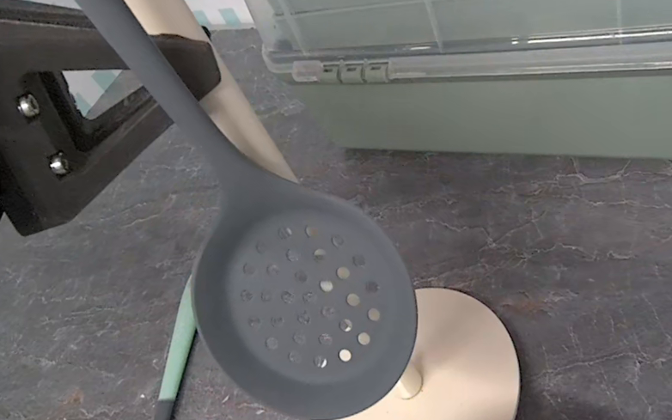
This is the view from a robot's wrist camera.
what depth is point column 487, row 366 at 365 mm
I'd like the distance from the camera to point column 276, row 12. 441 mm
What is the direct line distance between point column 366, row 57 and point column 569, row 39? 143 mm
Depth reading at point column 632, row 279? 358 mm
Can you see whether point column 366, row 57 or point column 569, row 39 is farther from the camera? point column 366, row 57
